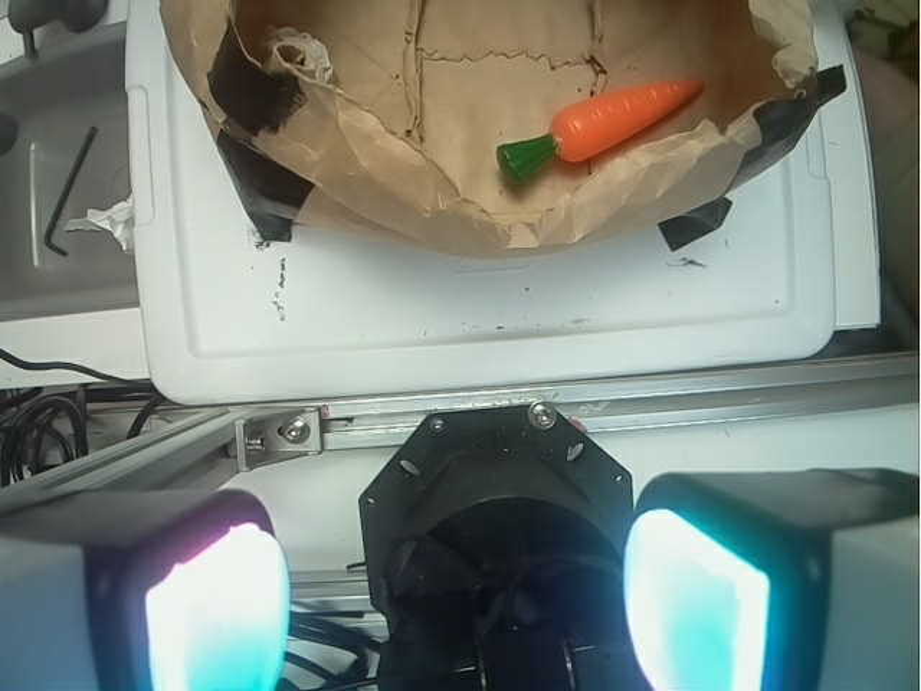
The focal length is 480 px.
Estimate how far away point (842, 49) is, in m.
0.278
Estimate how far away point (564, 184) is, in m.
0.280
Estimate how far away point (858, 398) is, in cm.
27.7
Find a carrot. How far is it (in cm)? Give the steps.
Location: (602, 121)
Endpoints: (502, 171), (685, 79)
Size in the image = √((685 − 502)² + (171 − 79)²) = 205 px
Actual size ≈ 11.9 cm
Distance from the camera = focal length × actual size ÷ size in the image = 480 × 11.9 ÷ 205 = 27.9 cm
